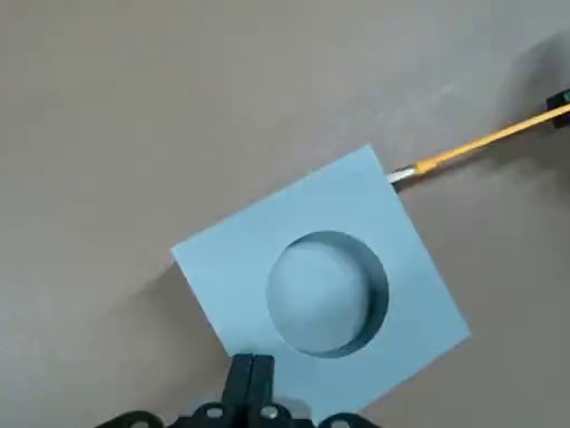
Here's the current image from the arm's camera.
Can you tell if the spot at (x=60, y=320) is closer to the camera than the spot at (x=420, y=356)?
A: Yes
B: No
B: No
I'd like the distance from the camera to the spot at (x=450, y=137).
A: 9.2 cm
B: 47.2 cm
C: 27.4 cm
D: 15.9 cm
C: 27.4 cm
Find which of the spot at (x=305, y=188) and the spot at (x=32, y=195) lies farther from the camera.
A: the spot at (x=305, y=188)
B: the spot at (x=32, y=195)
B: the spot at (x=32, y=195)
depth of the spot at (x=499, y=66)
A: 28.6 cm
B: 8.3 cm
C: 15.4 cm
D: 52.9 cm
A: 28.6 cm
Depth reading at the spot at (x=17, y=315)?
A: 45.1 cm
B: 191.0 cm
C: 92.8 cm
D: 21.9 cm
D: 21.9 cm
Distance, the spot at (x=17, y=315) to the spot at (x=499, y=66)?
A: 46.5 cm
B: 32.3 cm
B: 32.3 cm
